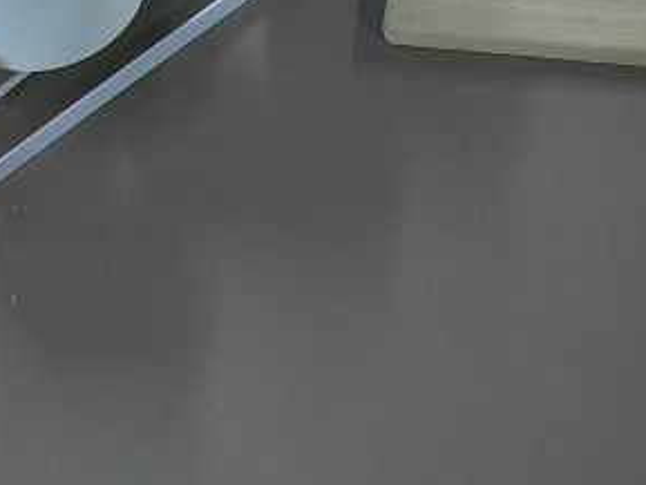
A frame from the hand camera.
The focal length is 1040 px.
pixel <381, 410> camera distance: 40.9 centimetres.
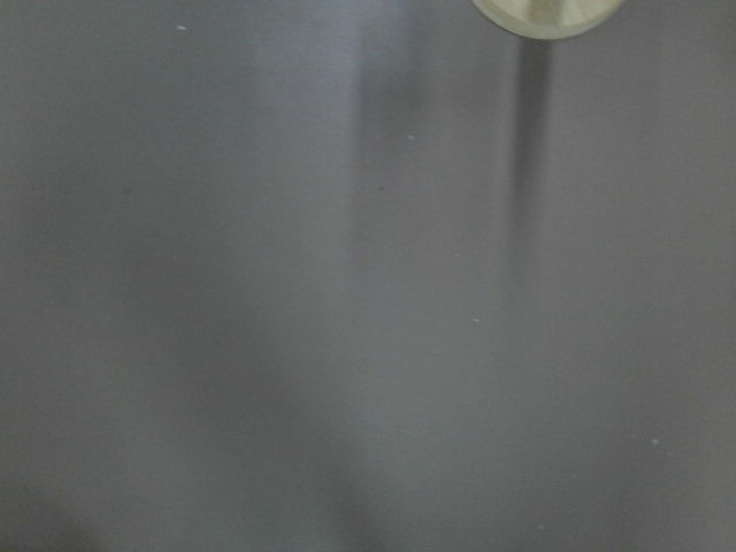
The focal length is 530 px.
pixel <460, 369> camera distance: 41.1 centimetres.
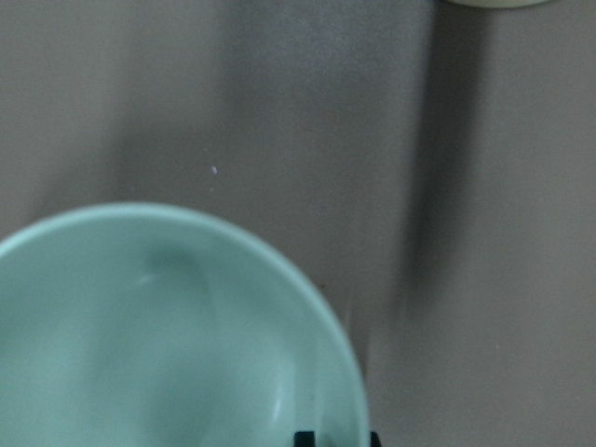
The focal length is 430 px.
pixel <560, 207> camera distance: 18.0 centimetres.
